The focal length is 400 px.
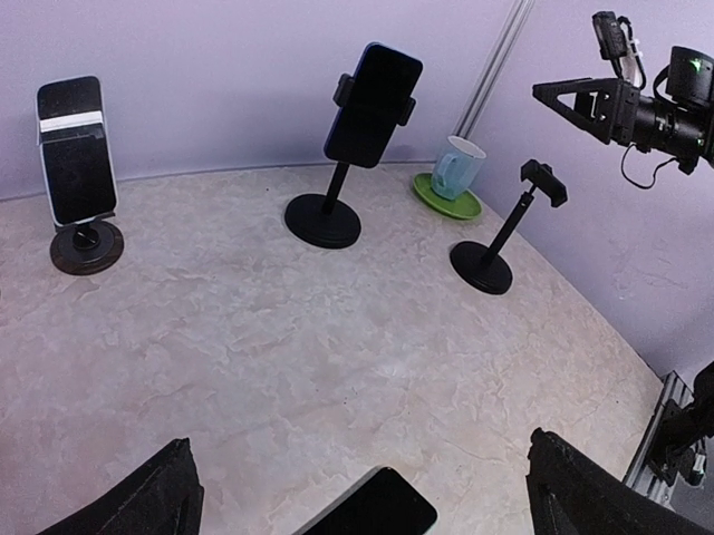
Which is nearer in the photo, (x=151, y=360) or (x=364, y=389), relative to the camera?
(x=151, y=360)

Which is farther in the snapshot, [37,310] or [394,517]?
[37,310]

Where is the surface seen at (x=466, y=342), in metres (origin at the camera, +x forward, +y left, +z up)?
(0.485, -0.139, -0.095)

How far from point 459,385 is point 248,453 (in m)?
0.25

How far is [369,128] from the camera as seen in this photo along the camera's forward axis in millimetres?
433

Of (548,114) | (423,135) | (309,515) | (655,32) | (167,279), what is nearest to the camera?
(309,515)

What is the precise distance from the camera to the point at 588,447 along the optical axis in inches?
16.10

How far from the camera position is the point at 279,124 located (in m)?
0.63

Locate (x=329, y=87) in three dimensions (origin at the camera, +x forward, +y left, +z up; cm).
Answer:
(63.3, 4.9, 31.3)

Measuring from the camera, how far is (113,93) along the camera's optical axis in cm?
42.4

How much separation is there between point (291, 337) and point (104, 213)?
23.9 centimetres

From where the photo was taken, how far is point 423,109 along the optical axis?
0.80 metres

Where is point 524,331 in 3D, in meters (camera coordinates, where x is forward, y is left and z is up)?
(0.543, -0.247, -0.094)

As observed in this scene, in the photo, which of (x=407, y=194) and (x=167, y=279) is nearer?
(x=167, y=279)

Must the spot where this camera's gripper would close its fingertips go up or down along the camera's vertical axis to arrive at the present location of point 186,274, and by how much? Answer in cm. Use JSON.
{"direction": "up", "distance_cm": 4.3}

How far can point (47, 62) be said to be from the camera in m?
0.34

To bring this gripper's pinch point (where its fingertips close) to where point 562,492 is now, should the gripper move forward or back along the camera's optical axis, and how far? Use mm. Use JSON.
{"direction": "back", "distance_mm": 21}

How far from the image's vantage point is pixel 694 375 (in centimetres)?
57.7

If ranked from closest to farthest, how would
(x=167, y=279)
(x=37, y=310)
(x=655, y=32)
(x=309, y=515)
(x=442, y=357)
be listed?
(x=309, y=515), (x=37, y=310), (x=167, y=279), (x=442, y=357), (x=655, y=32)

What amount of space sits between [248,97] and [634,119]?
0.53m

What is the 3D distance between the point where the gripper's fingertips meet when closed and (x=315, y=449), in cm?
25.3

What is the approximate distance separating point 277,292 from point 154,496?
379 mm

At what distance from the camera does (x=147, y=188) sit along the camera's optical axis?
50.1cm

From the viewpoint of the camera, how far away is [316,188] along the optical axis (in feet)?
2.09

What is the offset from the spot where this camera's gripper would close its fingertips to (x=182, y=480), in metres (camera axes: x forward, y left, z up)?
(-0.010, 0.046, -0.004)

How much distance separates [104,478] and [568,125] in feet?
3.05

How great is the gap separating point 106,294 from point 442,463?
0.38 m
